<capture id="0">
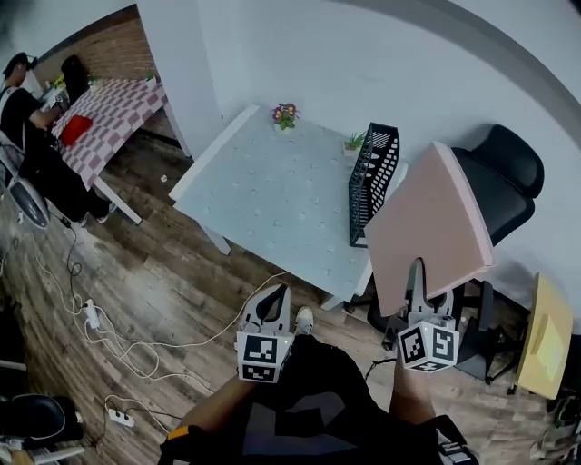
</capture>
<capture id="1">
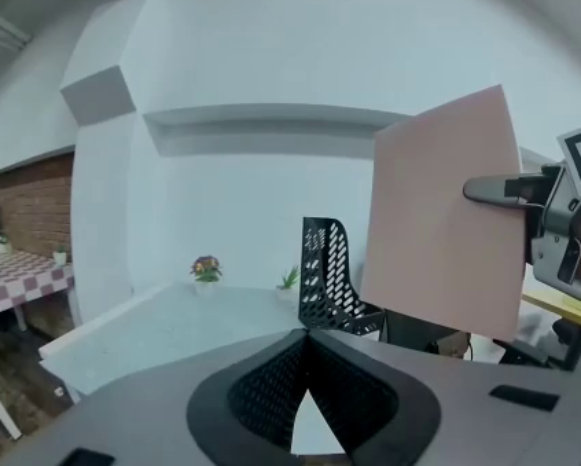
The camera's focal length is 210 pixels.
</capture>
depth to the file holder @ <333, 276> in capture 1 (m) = 0.571
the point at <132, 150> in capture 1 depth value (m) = 0.699
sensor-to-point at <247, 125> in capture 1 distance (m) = 0.842
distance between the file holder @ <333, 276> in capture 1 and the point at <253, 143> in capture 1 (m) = 0.646
